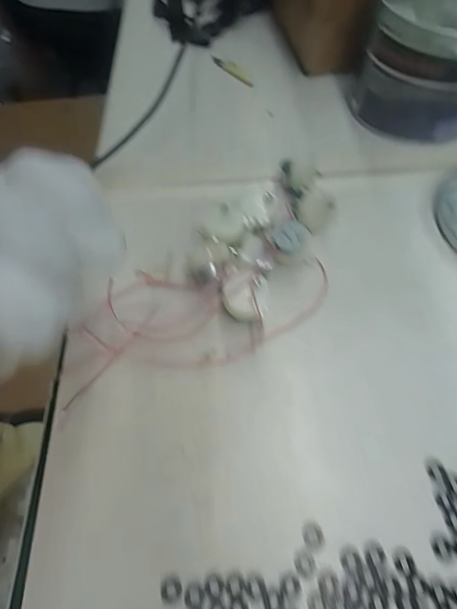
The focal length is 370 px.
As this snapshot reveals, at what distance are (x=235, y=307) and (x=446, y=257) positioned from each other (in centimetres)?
17.9

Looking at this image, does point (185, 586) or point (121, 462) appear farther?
point (121, 462)

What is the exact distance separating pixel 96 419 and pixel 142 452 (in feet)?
0.119

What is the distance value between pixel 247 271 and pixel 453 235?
0.181 m

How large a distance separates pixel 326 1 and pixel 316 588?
1.555 feet

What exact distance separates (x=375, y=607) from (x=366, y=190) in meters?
0.286

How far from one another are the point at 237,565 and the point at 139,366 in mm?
123

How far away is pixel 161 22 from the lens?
46.3cm

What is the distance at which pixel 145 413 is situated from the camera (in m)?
0.245

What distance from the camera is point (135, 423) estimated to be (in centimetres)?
24.3

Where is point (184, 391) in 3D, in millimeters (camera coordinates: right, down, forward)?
(-29, 54, 249)

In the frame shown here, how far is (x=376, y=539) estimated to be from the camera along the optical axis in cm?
21.3

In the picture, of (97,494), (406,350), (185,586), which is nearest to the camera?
(185,586)

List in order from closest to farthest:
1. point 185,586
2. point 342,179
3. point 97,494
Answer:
1. point 185,586
2. point 97,494
3. point 342,179

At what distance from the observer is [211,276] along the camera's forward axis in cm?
26.2

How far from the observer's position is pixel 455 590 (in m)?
0.203

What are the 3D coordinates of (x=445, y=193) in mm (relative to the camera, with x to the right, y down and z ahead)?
(190, -99, 317)

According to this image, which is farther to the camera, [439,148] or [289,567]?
[439,148]

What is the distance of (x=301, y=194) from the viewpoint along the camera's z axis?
0.292 metres

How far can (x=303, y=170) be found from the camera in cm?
31.3

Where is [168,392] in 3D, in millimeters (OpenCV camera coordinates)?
(-39, 55, 249)

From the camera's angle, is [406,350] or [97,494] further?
[406,350]

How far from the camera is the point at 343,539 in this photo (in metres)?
0.213
